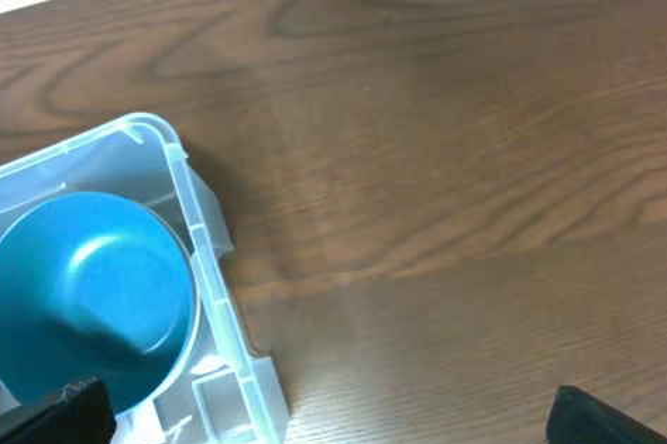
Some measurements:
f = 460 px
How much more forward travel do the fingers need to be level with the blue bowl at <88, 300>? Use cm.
26.9 cm
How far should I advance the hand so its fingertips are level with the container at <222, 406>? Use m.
0.244 m
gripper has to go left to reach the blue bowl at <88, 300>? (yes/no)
Yes
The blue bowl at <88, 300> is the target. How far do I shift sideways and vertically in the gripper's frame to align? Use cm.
Left by 20.6 cm; down by 13.2 cm
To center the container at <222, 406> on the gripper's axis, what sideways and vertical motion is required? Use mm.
Left by 93 mm; down by 227 mm
